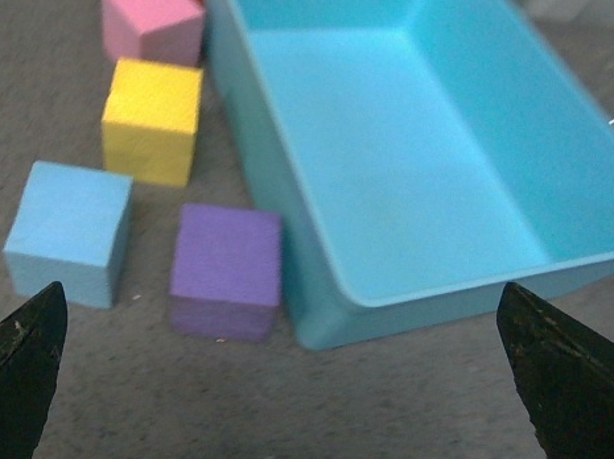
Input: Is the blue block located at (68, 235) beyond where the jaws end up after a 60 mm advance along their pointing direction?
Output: Yes
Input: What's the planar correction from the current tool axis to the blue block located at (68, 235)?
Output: To line the gripper up with the blue block located at (68, 235) in its own frame, it should move 95 mm left and 97 mm down.
